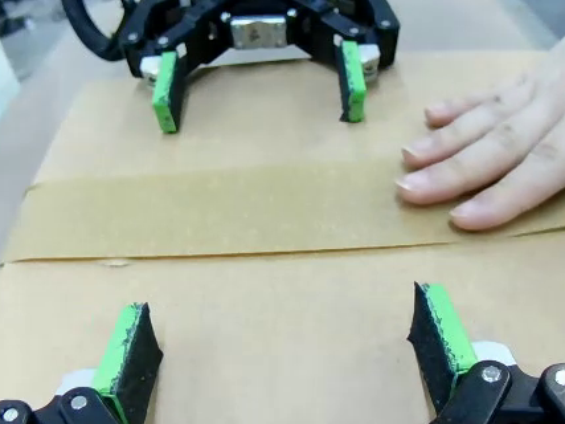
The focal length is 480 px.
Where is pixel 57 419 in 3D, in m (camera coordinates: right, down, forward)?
(-0.048, 0.045, 0.089)

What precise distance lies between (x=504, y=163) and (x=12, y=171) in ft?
1.313

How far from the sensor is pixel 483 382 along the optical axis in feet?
0.290

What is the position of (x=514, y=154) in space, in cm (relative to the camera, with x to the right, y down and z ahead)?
(10.3, -2.5, 19.7)

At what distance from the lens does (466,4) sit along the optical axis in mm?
557

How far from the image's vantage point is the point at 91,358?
0.478 ft

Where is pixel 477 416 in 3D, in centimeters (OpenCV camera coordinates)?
(3.7, 3.9, 8.1)

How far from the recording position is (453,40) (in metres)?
0.486

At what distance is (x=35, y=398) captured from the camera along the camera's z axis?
0.442ft

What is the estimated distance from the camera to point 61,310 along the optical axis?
157 millimetres

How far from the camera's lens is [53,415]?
0.090 metres

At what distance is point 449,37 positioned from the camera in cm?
49.3

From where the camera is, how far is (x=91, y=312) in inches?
6.19

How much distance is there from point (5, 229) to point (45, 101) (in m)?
0.192
